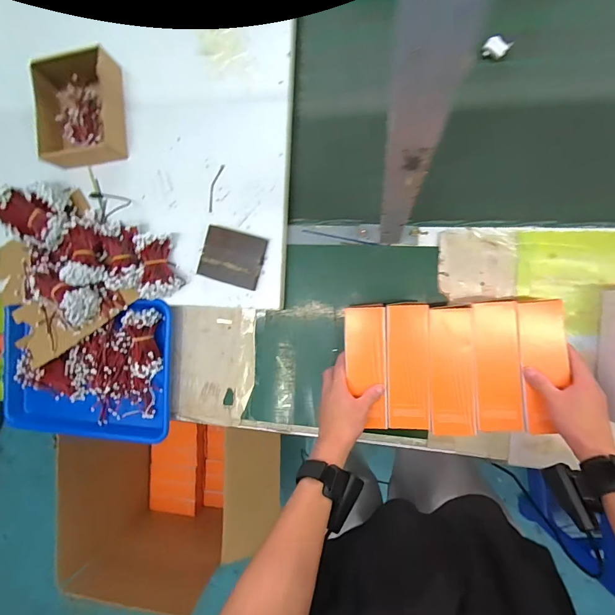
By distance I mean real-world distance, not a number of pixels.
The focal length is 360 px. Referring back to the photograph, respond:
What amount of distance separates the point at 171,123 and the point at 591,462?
743mm

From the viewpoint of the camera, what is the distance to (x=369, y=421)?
509mm

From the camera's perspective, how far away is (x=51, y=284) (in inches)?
23.01

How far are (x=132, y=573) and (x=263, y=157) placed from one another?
1399mm

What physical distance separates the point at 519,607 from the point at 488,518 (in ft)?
0.351

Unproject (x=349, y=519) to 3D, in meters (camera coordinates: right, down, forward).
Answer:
(0.062, 0.311, 0.534)

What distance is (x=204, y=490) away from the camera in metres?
1.315

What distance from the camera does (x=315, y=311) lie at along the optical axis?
0.598 metres

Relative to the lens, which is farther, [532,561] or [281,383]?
[281,383]

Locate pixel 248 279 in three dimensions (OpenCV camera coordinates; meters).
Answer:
(-0.092, -0.043, 0.562)

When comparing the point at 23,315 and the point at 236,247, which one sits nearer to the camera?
the point at 236,247

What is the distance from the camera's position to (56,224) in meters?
0.582

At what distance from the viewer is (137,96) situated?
0.613 meters

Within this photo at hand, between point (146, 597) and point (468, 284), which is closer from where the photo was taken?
point (468, 284)

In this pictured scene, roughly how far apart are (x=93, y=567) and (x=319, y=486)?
1.150 meters

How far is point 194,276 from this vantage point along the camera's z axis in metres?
0.592

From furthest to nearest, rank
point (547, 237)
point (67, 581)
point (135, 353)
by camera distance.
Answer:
point (67, 581), point (135, 353), point (547, 237)

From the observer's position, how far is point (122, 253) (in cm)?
56.8

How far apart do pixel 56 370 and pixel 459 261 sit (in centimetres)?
70.0

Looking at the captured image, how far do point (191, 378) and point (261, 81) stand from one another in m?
0.505

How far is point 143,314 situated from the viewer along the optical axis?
597 millimetres

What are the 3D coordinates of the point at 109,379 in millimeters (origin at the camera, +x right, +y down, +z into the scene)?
(-337, 123, 617)

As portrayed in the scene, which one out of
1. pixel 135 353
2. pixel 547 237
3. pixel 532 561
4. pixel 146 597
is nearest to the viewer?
pixel 532 561
